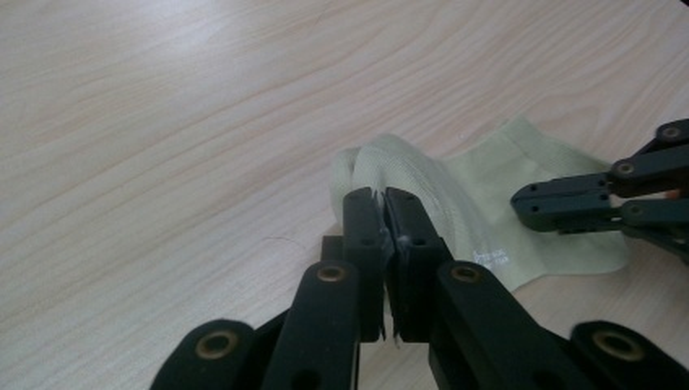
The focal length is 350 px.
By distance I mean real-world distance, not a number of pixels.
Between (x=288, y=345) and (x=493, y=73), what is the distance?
0.248 meters

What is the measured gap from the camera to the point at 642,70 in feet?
0.908

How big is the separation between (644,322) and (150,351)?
242 mm

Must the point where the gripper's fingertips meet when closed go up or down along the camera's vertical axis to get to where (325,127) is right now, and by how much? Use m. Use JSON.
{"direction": "up", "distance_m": 0.045}

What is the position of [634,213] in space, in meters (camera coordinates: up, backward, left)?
(-0.008, -0.142, -0.119)

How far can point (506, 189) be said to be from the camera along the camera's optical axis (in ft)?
0.664

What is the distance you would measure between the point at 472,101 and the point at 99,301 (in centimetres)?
23.2

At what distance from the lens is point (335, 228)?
17.9 cm

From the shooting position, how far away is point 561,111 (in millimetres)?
241

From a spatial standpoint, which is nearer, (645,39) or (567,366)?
(567,366)

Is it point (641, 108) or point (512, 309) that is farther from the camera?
point (641, 108)

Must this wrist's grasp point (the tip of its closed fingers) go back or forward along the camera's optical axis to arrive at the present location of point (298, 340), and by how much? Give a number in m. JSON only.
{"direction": "back", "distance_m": 0.058}

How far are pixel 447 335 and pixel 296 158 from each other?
5.50 inches

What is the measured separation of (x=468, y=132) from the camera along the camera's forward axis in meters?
0.219

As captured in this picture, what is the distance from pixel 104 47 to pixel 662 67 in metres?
0.404

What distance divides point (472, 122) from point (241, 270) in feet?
0.538

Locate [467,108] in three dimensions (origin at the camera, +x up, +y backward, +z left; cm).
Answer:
(5.6, -22.8, -8.1)

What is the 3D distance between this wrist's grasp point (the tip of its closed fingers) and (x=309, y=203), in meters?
0.076

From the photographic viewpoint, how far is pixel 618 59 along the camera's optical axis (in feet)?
0.910

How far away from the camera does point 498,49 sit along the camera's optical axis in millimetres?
257

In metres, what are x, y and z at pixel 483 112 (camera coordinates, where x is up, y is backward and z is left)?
(0.053, -0.228, -0.091)

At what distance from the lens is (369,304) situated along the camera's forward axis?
0.079 m

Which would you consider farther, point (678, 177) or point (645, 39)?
point (645, 39)

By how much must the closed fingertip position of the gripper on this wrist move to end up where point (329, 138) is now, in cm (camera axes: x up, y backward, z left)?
(3.8, -8.9, 1.9)

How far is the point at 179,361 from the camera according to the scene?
0.174ft

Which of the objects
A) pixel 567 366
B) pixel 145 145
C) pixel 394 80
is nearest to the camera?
pixel 567 366

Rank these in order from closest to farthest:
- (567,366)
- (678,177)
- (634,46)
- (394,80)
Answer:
(567,366) < (678,177) < (394,80) < (634,46)
